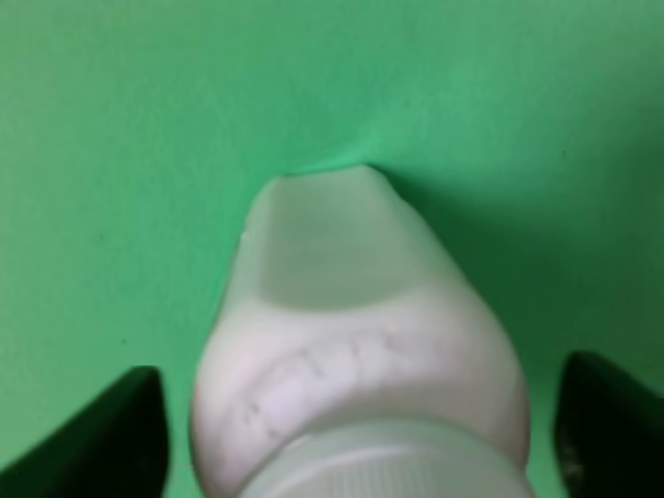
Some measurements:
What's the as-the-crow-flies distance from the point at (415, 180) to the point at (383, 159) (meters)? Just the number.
0.011
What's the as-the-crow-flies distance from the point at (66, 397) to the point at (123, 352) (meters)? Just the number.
0.023
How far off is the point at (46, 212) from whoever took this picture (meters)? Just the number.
0.173
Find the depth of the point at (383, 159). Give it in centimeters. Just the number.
17.0
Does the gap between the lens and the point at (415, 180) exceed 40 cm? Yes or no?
No.
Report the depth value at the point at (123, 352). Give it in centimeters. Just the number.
18.3
